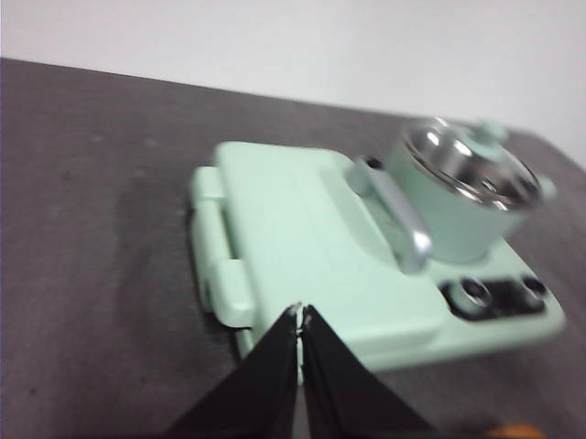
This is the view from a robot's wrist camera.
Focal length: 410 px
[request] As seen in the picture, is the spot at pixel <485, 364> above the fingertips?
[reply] No.
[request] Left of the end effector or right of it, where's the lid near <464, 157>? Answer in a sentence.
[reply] Horizontally, the lid near <464, 157> is offset from the gripper to the right.
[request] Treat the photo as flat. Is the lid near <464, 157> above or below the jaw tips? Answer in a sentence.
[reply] In the photo, the lid near <464, 157> is above the jaw tips.
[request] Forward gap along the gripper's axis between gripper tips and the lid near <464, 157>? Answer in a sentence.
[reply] The forward distance from the fingertips along the tool axis to the lid near <464, 157> is 33.2 centimetres.
